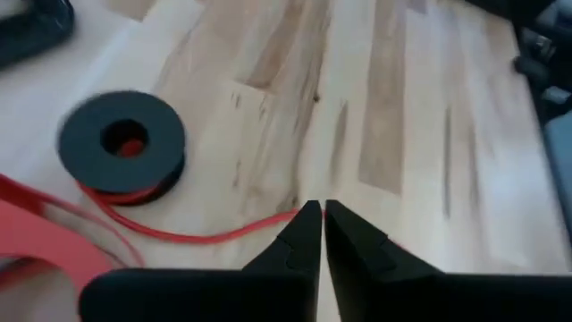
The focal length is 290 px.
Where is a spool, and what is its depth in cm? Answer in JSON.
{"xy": [121, 134], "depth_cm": 18.1}
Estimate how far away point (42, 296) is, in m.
0.156
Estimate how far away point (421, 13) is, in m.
0.388
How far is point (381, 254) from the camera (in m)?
0.064
